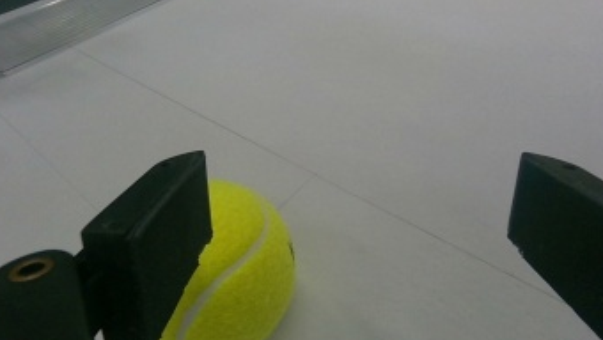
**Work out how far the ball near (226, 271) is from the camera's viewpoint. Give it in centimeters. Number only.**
12.5

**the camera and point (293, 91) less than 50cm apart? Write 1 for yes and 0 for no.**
1

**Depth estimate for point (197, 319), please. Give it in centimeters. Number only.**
12.3

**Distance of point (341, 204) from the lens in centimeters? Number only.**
20.5

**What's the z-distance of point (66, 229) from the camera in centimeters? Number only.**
22.5

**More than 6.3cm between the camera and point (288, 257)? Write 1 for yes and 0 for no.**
1

